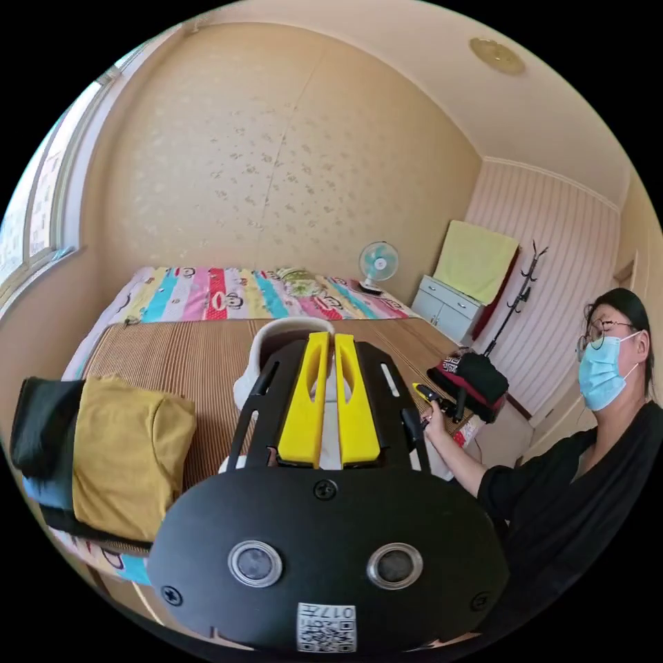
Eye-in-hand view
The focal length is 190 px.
Measured from the camera, is the spot at (359, 242) farther than the spot at (228, 197)? Answer: Yes.
What's the z-distance of the spot at (386, 175) from the camera? Answer: 4.5 feet.
The spot at (359, 242) is how far from the spot at (186, 483)? Answer: 6.5 feet.
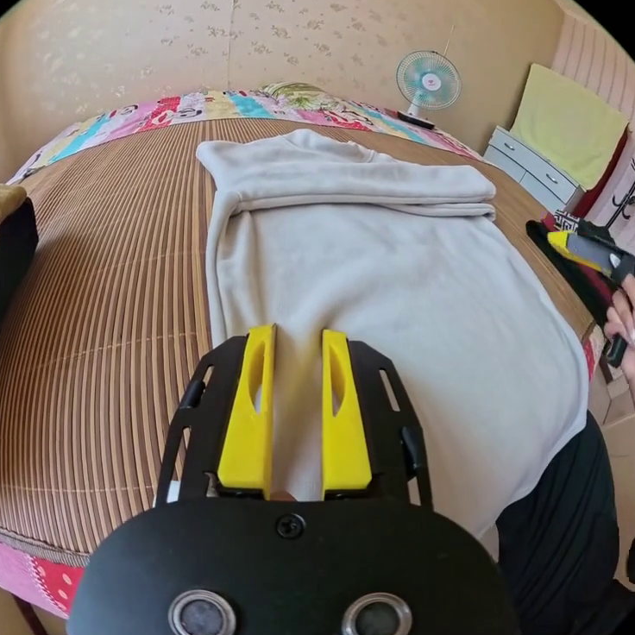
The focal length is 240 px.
Measured from the camera, is the spot at (120, 223) farther than the spot at (107, 465)? Answer: Yes.
What's the z-distance of the spot at (411, 261) from the camera? Answer: 0.8 feet.
The spot at (301, 153) is how far from the spot at (120, 332)? Answer: 1.1 feet.
